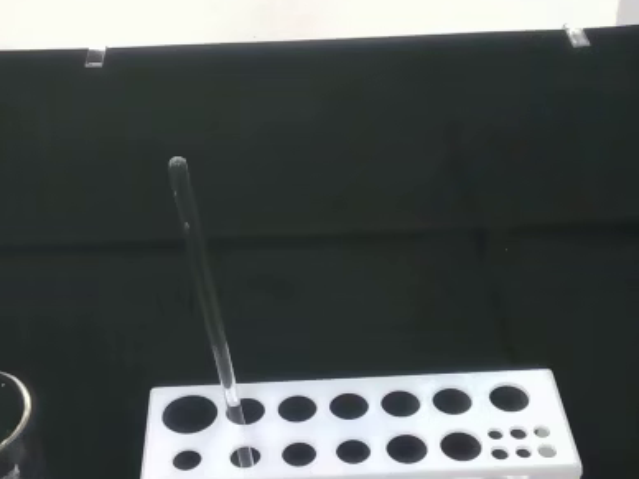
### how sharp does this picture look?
a bit soft and low-res

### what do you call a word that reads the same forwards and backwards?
a palindrome

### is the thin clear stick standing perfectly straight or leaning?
it's leaning, with its top tilted to the left.

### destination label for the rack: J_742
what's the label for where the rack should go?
J_742

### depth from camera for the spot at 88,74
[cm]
about 100.6 centimeters

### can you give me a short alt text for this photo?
a thin glass rod rests in a white rack with round holes, in front of a black backdrop.

